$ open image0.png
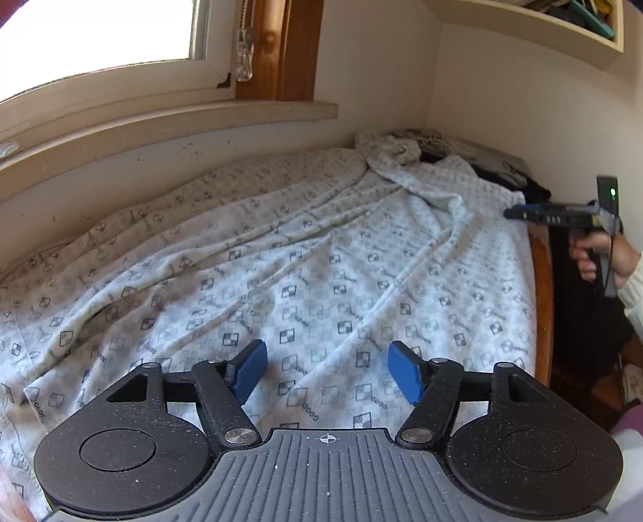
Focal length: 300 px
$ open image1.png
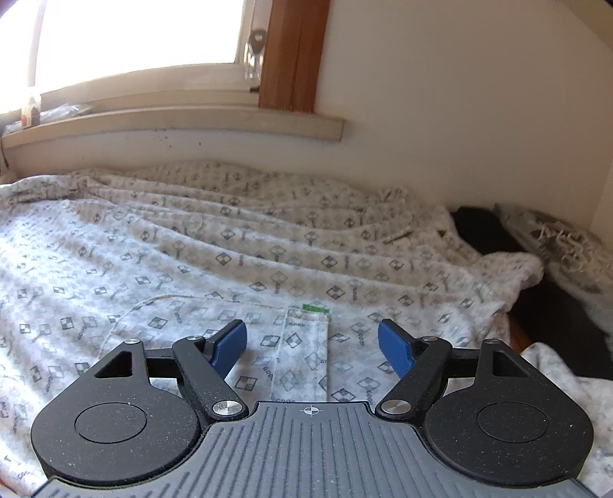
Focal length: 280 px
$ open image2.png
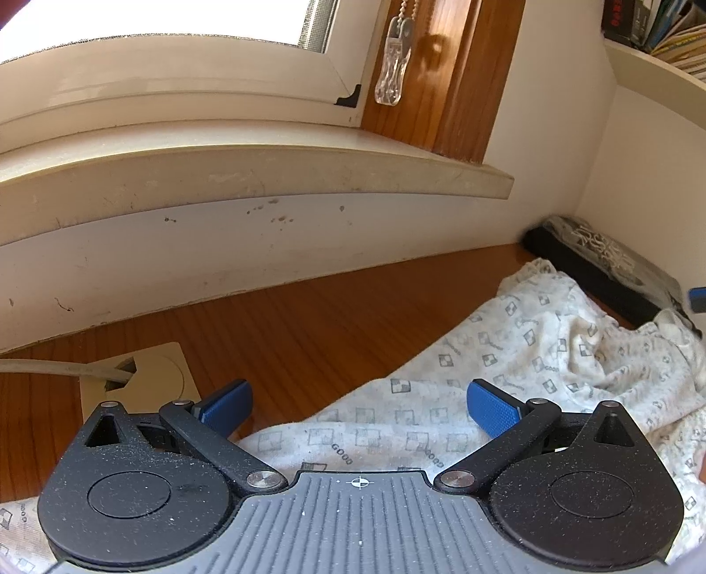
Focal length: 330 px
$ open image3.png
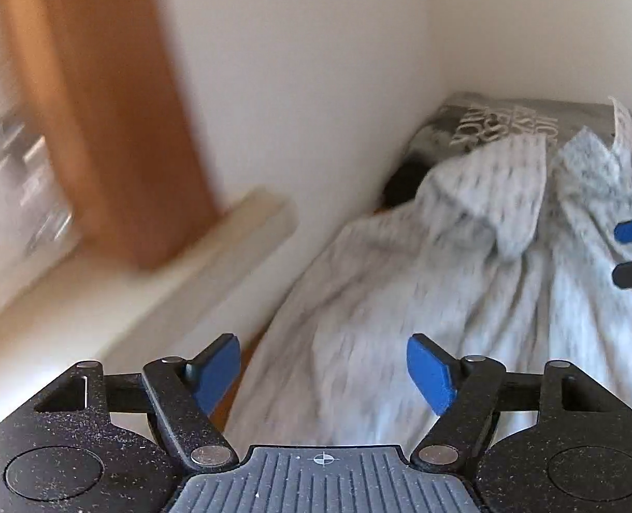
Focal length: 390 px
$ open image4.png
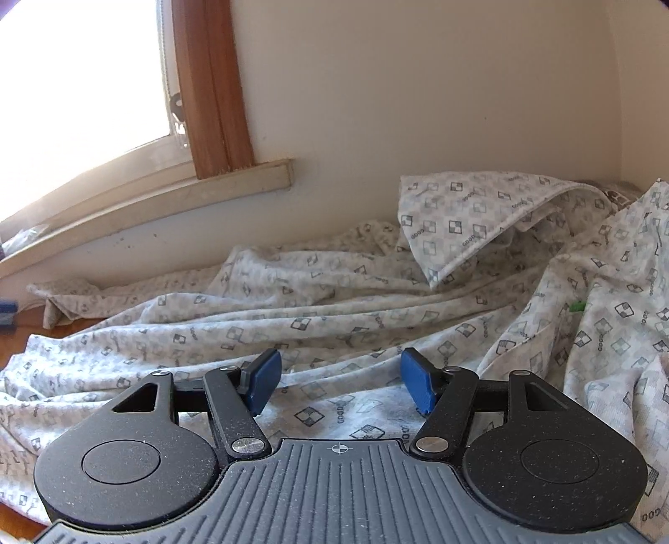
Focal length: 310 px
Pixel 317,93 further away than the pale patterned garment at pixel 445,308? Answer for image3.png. yes
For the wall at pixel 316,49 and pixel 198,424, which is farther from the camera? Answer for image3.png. the wall at pixel 316,49
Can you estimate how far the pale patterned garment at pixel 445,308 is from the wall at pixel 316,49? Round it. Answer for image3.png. 11 in
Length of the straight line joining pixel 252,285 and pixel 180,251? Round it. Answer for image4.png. 7 in
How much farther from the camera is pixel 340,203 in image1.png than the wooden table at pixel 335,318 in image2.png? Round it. 3 in
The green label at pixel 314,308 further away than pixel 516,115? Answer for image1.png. no
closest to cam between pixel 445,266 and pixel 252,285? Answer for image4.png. pixel 445,266
